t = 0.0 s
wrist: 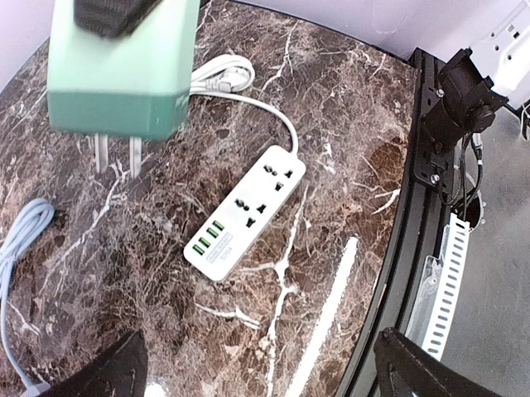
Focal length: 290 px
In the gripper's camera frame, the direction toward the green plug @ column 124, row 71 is up.
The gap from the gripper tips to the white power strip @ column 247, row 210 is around 20.0 cm.
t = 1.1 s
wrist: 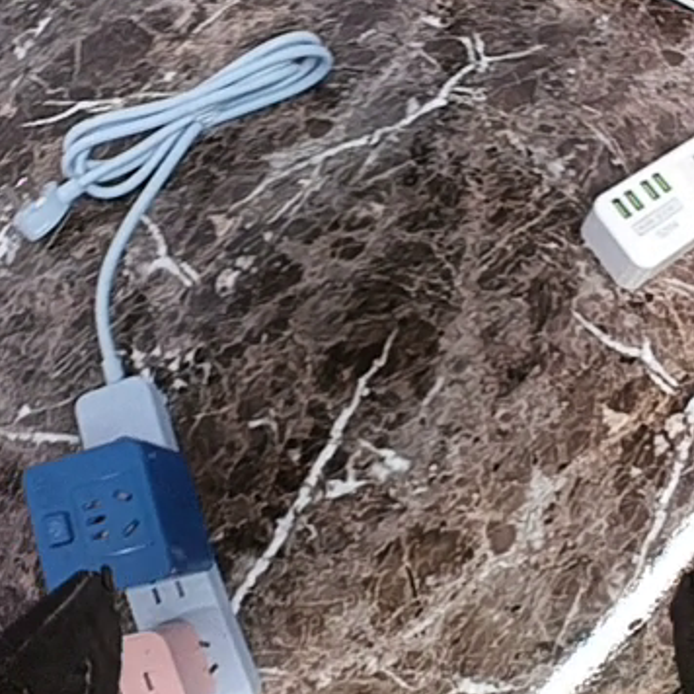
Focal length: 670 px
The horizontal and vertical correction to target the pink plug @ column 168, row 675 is 9.2 cm left and 15.8 cm down.
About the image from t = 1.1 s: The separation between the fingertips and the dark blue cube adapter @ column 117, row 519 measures 18.7 cm.
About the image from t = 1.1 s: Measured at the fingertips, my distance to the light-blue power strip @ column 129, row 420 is 25.6 cm.
